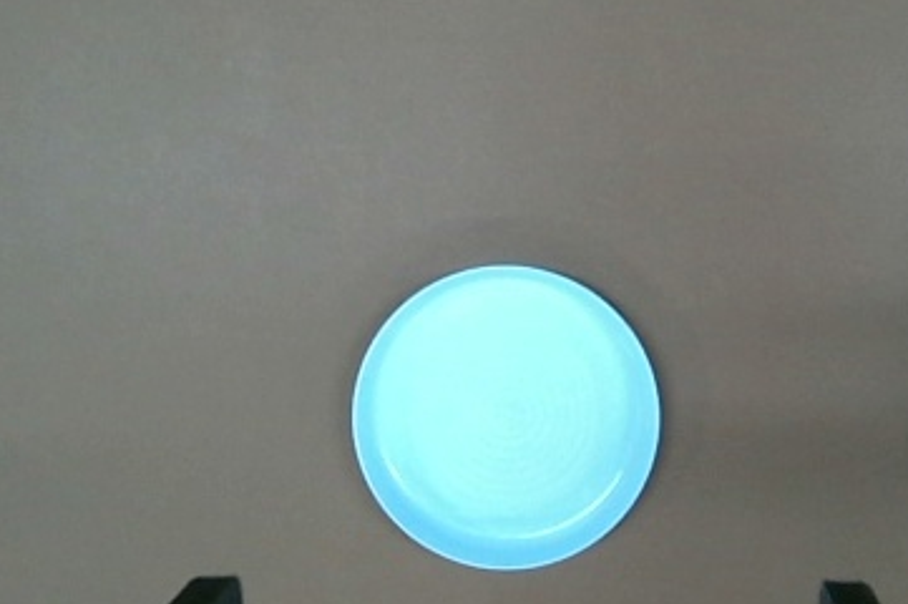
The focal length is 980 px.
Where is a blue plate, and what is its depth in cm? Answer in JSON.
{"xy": [509, 416], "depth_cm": 60.3}
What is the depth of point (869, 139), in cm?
60.2
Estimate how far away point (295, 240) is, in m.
0.603
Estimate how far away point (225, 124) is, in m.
0.600
